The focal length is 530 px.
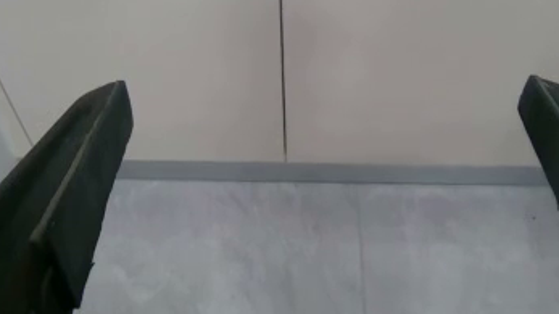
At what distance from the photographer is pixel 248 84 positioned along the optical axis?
0.739 meters

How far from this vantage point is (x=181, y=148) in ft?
2.781

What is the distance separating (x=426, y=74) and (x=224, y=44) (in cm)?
27.9

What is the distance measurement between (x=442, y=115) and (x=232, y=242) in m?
0.403

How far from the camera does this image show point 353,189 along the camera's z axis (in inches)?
37.95

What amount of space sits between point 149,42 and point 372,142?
37.1cm

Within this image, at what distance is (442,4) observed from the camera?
62.8 centimetres

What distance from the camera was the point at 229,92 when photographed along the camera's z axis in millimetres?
754

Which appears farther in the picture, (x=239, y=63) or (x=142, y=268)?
(x=142, y=268)

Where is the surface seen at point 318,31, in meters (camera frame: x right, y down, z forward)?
(0.050, -0.163, 0.668)

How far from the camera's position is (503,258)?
855mm

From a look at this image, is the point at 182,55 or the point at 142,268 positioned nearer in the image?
the point at 182,55

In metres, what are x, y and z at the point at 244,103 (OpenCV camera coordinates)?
(-0.052, -0.079, 0.770)

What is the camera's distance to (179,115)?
791mm

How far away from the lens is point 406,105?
2.493 ft

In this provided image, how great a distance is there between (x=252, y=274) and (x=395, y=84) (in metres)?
0.382

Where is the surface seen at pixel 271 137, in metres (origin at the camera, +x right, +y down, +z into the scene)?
(-0.012, -0.032, 0.823)

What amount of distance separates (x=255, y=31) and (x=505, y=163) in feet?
1.541

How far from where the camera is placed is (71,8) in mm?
655

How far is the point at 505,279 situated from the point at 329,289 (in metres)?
0.279
